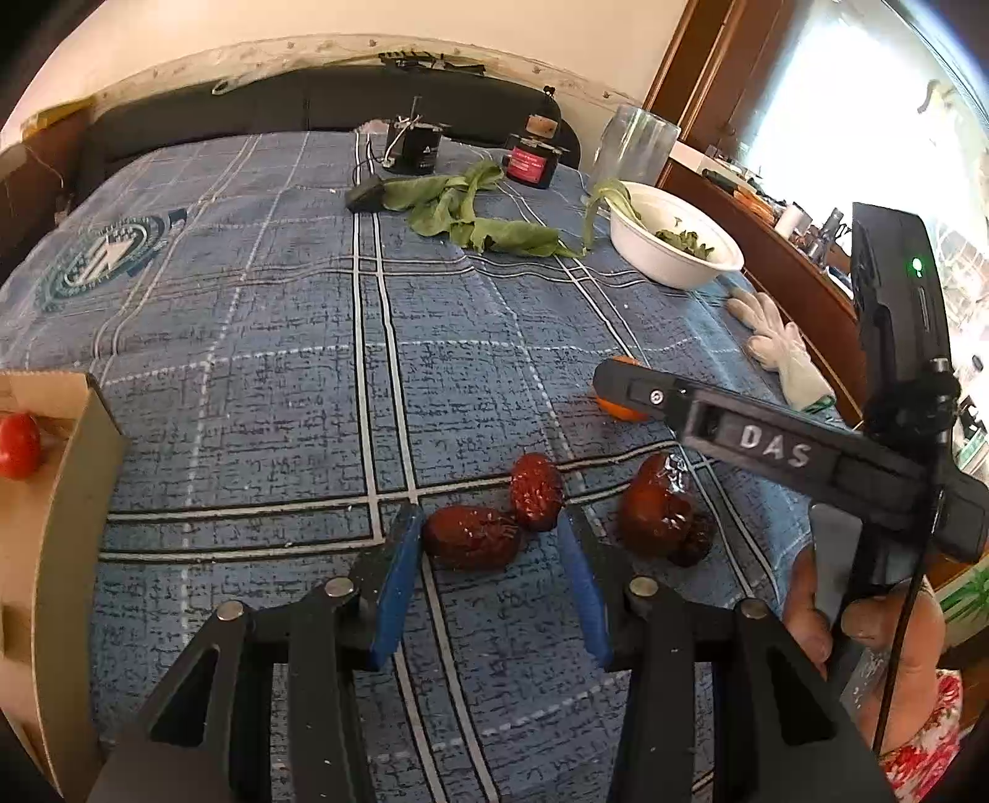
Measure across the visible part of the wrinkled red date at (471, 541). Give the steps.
Real span ≈ 2.2 cm
Opposite edges: (470, 571), (474, 505)
Span in pixels = sqrt((474 - 470)^2 + (571 - 505)^2) = 66 px
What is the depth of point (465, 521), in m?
0.117
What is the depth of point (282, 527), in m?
0.109
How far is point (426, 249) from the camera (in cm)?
23.4
